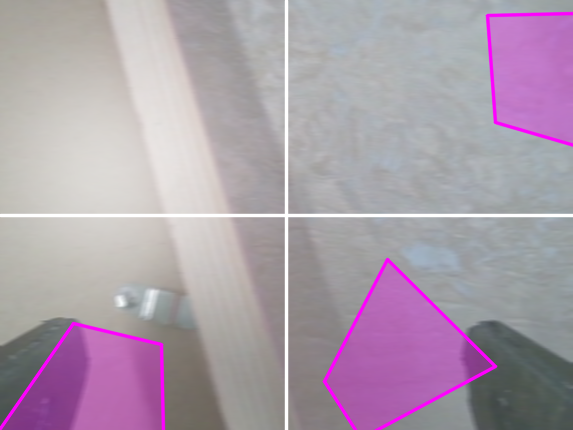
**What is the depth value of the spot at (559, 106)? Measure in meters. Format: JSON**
{"value_m": 0.136}

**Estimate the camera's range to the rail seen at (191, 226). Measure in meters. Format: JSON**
{"value_m": 0.112}

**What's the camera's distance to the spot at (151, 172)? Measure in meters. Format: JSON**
{"value_m": 0.125}

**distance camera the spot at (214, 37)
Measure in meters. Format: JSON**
{"value_m": 0.136}

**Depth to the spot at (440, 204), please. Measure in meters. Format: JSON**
{"value_m": 0.130}

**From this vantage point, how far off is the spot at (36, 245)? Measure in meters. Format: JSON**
{"value_m": 0.121}

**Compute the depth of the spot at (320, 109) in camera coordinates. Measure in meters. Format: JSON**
{"value_m": 0.134}

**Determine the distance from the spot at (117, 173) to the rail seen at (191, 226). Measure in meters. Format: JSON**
{"value_m": 0.030}

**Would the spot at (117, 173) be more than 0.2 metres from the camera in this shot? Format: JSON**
{"value": false}

